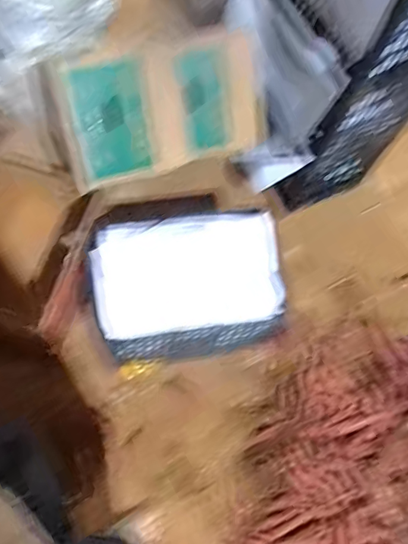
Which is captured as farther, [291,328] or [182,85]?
[291,328]

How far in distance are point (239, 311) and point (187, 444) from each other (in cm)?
41.5

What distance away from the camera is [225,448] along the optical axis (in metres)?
1.260

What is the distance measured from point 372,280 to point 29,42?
1.301 metres

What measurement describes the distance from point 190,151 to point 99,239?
335 millimetres

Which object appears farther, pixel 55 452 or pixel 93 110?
pixel 55 452

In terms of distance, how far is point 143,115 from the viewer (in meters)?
1.087

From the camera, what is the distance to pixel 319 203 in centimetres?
160.1

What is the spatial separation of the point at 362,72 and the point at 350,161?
1.282 feet

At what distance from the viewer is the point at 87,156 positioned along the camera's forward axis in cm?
111.3

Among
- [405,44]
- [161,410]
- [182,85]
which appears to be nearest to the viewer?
[405,44]

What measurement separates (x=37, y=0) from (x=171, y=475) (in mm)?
1379

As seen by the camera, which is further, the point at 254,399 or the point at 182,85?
the point at 254,399

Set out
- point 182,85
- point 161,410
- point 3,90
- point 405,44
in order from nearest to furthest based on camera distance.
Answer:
1. point 405,44
2. point 182,85
3. point 161,410
4. point 3,90

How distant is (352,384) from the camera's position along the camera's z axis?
4.445 ft

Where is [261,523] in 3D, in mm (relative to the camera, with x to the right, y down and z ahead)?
(148, 646, 1183)

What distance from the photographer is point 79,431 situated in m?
1.250

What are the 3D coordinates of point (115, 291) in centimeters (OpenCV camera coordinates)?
(-21.4, 4.6, 111.3)

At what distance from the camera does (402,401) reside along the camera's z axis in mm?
1351

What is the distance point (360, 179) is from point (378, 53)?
628mm

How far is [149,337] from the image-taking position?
1.123 meters

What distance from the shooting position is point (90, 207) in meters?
1.187

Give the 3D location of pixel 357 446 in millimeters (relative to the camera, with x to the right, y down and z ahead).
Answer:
(410, 469, 1254)
